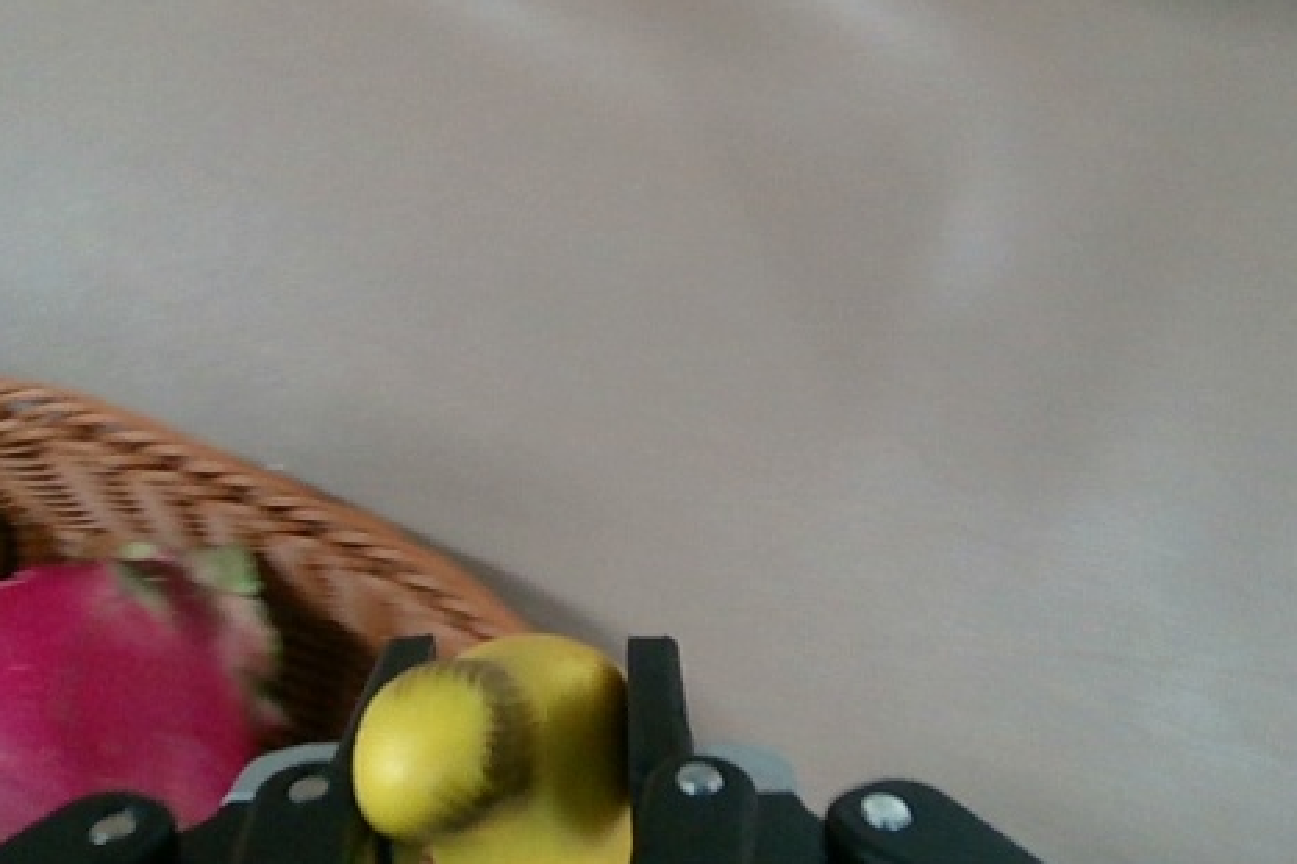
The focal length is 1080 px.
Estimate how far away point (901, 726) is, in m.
0.33
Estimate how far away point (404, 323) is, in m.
0.38
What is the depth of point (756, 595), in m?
0.35
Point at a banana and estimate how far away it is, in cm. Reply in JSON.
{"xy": [498, 784], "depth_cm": 11.8}
